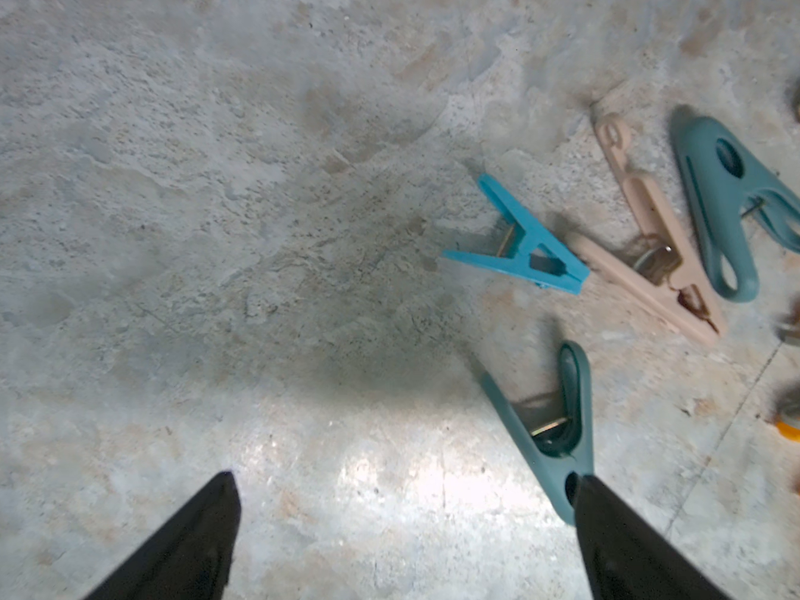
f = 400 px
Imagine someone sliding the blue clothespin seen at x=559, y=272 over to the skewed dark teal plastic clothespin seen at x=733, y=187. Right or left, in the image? right
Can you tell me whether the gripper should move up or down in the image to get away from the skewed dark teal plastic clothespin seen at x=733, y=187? down
